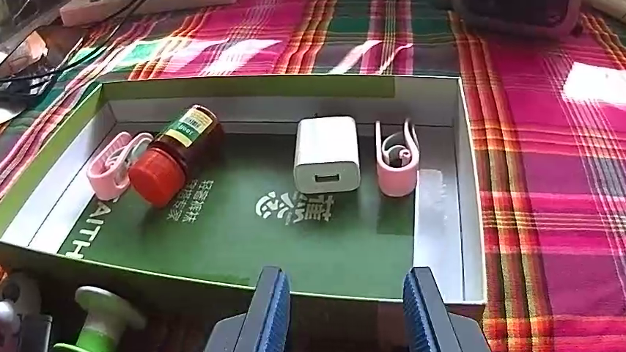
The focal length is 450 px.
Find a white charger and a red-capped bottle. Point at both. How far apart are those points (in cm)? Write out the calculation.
White charger: at (326, 141), depth ≈ 23.2 cm
Red-capped bottle: at (179, 150), depth ≈ 22.7 cm
Gap across the image ≈ 7.7 cm
Depth gap = 23.2 − 22.7 = 0.5 cm
Straight-line distance = √(gap across the image² + depth gap²) = √(7.7² + 0.5²) = 7.7 cm
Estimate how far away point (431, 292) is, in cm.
10.4
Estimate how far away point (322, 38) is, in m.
0.38
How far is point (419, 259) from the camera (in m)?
0.20
